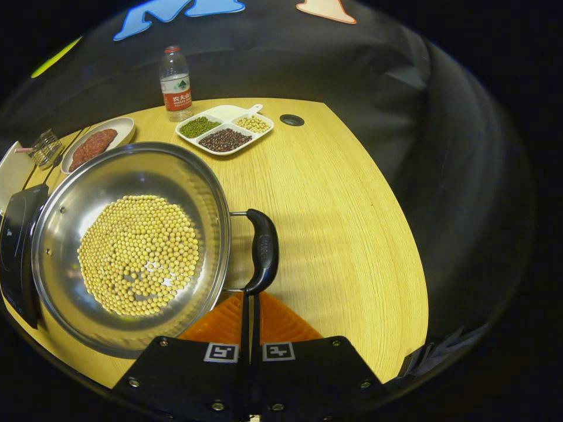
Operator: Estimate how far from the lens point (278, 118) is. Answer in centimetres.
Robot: 37.1 centimetres from the camera.
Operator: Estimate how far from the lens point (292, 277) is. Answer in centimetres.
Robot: 18.8 centimetres from the camera.
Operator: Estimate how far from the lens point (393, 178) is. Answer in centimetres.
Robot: 58.2 centimetres from the camera.
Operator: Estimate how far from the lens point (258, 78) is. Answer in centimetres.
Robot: 38.1 centimetres from the camera.
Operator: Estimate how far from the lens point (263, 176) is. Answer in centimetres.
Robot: 26.2 centimetres from the camera.
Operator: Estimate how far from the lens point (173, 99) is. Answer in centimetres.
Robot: 27.5 centimetres from the camera.
